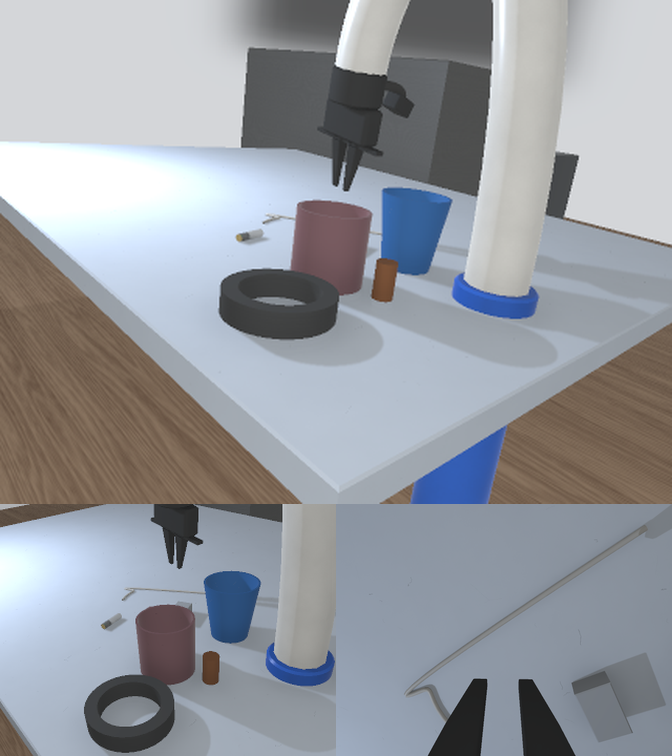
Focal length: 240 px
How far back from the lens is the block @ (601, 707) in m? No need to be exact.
Roughly 0.18 m
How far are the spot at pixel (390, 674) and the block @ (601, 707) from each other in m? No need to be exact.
Roughly 0.18 m
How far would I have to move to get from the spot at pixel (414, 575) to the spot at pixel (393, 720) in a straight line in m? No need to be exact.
Roughly 0.14 m
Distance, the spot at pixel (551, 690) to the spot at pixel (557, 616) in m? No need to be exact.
Roughly 0.06 m
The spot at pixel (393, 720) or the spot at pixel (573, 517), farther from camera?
The spot at pixel (393, 720)
